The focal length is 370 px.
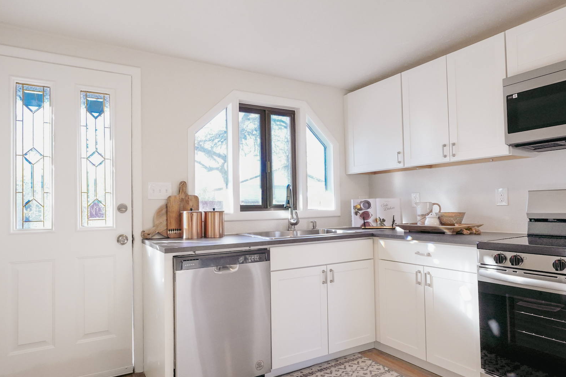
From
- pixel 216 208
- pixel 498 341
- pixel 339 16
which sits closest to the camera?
pixel 498 341

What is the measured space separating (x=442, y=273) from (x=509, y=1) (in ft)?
5.40

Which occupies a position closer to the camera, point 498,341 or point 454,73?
point 498,341

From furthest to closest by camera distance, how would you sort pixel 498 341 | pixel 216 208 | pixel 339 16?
pixel 216 208 → pixel 339 16 → pixel 498 341

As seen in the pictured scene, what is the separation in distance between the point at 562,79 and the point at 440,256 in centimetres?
117

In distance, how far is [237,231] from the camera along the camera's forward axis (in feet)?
9.80

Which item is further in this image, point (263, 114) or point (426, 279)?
point (263, 114)

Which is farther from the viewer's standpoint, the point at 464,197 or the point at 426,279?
the point at 464,197

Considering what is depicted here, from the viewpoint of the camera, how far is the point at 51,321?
2245 mm

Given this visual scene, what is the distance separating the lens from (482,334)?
80.0 inches

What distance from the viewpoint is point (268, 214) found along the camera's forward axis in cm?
316

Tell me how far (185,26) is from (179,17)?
115mm

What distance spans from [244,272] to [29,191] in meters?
1.44

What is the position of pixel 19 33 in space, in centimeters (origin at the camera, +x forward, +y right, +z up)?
(225, -165, 97)

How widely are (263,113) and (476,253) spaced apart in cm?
201

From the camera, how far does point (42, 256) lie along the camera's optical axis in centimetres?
225

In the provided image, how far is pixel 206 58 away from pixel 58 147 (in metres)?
1.24

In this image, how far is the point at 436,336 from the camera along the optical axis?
2341 mm

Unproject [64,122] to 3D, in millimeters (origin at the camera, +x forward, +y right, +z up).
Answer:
(2356, -1422, 432)

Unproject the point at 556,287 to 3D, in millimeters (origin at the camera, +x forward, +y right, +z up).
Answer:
(1751, 1241, -450)

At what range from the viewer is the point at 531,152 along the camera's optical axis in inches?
98.0

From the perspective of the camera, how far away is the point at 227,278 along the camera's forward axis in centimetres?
214

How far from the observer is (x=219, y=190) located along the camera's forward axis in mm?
3031
